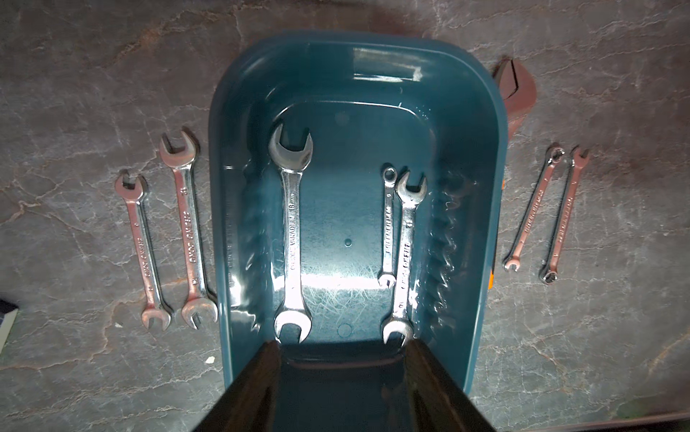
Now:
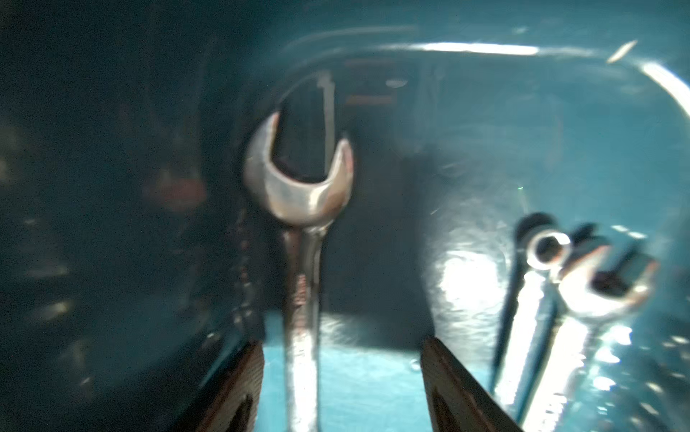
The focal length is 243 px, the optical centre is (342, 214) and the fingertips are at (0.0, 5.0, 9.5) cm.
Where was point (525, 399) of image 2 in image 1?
[397, 242]
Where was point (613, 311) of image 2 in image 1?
[417, 199]
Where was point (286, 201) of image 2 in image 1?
[286, 158]
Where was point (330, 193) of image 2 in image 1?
[304, 155]
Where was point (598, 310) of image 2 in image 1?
[412, 199]
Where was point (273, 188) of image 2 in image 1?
[280, 153]
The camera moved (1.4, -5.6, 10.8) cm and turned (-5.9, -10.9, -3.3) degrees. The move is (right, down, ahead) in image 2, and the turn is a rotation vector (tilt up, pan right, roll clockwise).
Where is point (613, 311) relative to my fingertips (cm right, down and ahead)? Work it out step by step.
Match in image 1: (417, 199)
Lens distortion: small
With the camera's turn undone = (417, 199) rotated by (5.9, 10.9, 3.3) degrees = (474, 177)
Shift in x = 474 - 613 = -139 px
Pixels from centre = 474 - 342 = 132 px
Depth = (focal length * move right - pixels from centre * move ahead) / shift = (243 * 1.4 - 132 * 10.8) / (-139) = (340.2 - 1425.6) / (-139) = -1085.4 / (-139) = 7.8 cm
Right of the camera = (x - centre x) * depth / focal length = (613 - 342) * 7.8 / 243 = 8.7 cm
Down from the camera = (y - centre y) * depth / focal length = (311 - 214) * 7.8 / 243 = 3.1 cm
From the fingertips = (right, down, depth) - fingertips = (8.7, 3.1, 7.8) - (0.0, 5.0, 9.5) = (8.7, -1.9, -1.7) cm
Between the fingers? no
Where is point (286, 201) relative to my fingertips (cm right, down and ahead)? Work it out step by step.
Match in image 1: (286, 158)
Lens distortion: small, but non-square pixels can throw off triangulation
Depth ~ 7.8 cm
Right of the camera = (x - centre x) * depth / focal length = (286 - 342) * 7.8 / 243 = -1.8 cm
Down from the camera = (y - centre y) * depth / focal length = (201 - 214) * 7.8 / 243 = -0.4 cm
From the fingertips = (right, down, depth) - fingertips = (-1.8, -0.4, 7.8) - (0.0, 5.0, 9.5) = (-1.8, -5.4, -1.7) cm
Between the fingers? no
